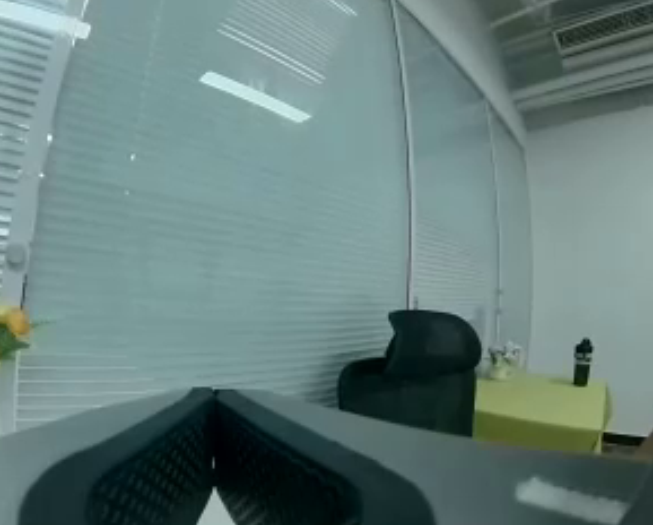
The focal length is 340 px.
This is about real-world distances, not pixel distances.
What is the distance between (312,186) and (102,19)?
0.58m

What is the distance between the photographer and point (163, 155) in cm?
54.0

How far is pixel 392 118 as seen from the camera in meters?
1.12

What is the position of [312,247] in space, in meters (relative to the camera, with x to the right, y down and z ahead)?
(-0.031, -0.034, 0.818)

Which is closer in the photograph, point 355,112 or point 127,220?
point 127,220

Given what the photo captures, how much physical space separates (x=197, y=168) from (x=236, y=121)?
5.79 inches

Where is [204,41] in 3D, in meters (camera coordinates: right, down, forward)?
(-0.227, -0.466, 0.598)

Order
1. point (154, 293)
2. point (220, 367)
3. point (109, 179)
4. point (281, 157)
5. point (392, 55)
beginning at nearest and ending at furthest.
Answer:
point (109, 179), point (154, 293), point (220, 367), point (281, 157), point (392, 55)

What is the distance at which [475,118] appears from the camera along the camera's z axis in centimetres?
181.5

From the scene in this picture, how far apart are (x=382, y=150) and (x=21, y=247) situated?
0.99 m

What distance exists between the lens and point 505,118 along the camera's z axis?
91.53 inches

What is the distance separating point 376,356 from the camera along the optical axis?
1.02m

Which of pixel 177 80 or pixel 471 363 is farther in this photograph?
pixel 471 363

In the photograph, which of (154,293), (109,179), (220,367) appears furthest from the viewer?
(220,367)

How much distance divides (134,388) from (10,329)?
10.52 inches

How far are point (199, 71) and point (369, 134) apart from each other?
0.56m

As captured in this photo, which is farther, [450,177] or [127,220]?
[450,177]

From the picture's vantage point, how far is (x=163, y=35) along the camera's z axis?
1.737 feet

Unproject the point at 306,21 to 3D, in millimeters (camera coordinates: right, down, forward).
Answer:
(-15, -664, 838)

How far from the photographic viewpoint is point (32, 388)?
0.38m

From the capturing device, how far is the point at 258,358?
0.70 meters

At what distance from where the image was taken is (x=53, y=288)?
403 millimetres

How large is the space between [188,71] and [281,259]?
1.447 ft
